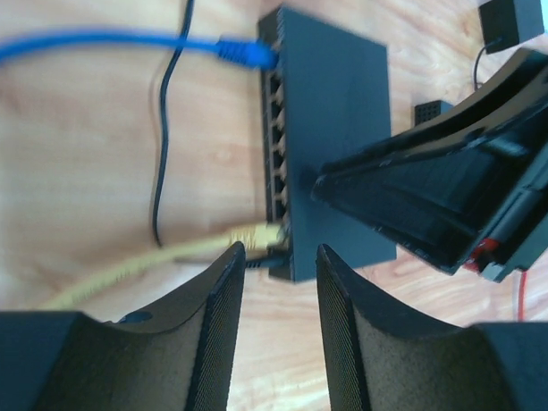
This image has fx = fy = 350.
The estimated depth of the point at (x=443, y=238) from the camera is 0.170 meters.
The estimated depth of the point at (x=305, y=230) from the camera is 0.201 meters.
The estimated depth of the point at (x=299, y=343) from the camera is 0.228 meters.
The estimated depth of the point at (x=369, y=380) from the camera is 0.060 meters.
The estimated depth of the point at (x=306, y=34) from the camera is 0.204 meters.
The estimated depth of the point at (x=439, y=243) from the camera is 0.171 meters.
